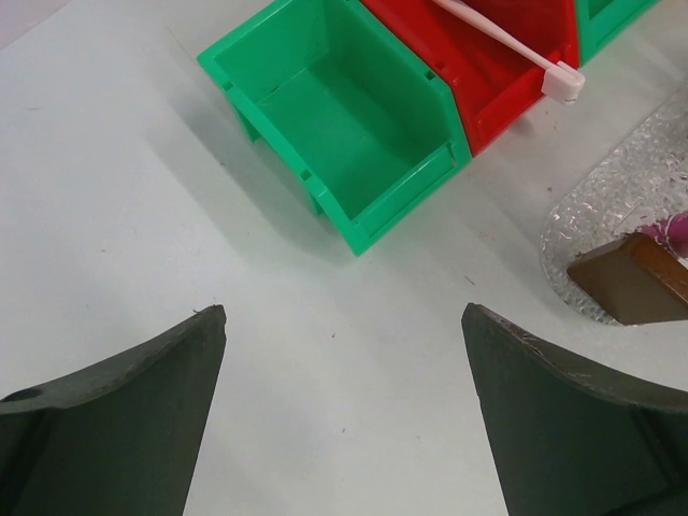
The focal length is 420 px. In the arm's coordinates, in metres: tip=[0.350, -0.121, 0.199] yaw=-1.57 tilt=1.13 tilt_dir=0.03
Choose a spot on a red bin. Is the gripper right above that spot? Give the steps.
Red bin: pixel (496, 83)
Where the gripper would land: (361, 341)
Gap right in the image ≈ 0.123 m
Gap up in the image ≈ 0.223 m
Image right, in the arm's axes = (cos(yaw), sin(yaw)) = (cos(-1.57), sin(-1.57)) = (0.001, -1.000)
Image up, in the arm's axes = (-sin(yaw), cos(yaw)) = (1.000, 0.001)
Move = gap right · image right + gap up · image up = 0.123 · (0.001, -1.000) + 0.223 · (1.000, 0.001) = (0.223, -0.123) m
Goal = tip + move = (0.350, -0.121) + (0.223, -0.123) = (0.573, -0.244) m
Length of the move = √(0.223² + (-0.123)²) = 0.255 m
Lined up (within 0.02 m)? 0.255 ≥ 0.02, so no
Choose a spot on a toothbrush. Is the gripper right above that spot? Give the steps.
Toothbrush: pixel (562, 85)
Where the gripper would land: (361, 341)
Gap right in the image ≈ 0.154 m
Gap up in the image ≈ 0.182 m
Image right, in the arm's axes = (cos(yaw), sin(yaw)) = (cos(-1.57), sin(-1.57)) = (0.001, -1.000)
Image up, in the arm's axes = (-sin(yaw), cos(yaw)) = (1.000, 0.001)
Move = gap right · image right + gap up · image up = 0.154 · (0.001, -1.000) + 0.182 · (1.000, 0.001) = (0.182, -0.154) m
Goal = tip + move = (0.350, -0.121) + (0.182, -0.154) = (0.532, -0.275) m
Length of the move = √(0.182² + (-0.154)²) = 0.238 m
Lined up (within 0.02 m)? 0.238 ≥ 0.02, so no
